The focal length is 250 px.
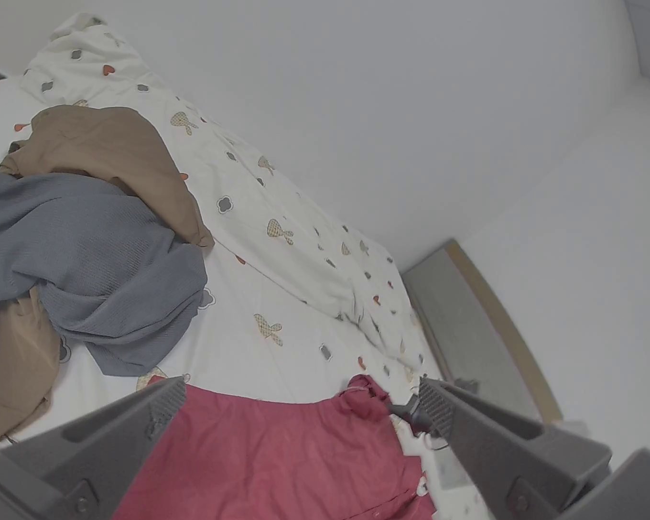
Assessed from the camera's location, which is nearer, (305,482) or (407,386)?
(305,482)

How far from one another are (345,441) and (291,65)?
3.527 ft

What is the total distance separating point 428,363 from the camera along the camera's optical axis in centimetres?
106.4

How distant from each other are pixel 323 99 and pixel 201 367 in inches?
35.43

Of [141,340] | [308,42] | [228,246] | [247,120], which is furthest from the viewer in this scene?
[247,120]

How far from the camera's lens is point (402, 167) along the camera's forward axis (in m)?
1.046

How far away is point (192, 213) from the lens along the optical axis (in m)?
0.338

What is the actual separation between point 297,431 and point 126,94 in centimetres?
87.9

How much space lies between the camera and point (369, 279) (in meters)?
1.051

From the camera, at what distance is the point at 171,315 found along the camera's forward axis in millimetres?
271

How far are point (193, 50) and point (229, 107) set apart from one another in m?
0.240

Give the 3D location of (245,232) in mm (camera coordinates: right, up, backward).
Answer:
(-199, 70, -600)

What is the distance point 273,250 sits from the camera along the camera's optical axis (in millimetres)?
626

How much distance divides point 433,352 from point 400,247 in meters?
0.604

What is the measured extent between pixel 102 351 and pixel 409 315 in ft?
3.376

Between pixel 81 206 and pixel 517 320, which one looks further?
pixel 517 320

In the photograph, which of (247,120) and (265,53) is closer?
(265,53)

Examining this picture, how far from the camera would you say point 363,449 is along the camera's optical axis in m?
0.466

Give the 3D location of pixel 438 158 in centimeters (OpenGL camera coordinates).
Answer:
(52.3, 45.6, -104.2)

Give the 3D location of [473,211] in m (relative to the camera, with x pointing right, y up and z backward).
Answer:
(0.861, 0.279, -1.316)

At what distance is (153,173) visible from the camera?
28.8cm

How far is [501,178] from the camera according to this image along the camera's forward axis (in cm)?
118.1

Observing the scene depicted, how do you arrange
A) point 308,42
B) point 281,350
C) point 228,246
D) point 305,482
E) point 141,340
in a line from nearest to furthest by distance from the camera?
point 141,340
point 305,482
point 281,350
point 228,246
point 308,42
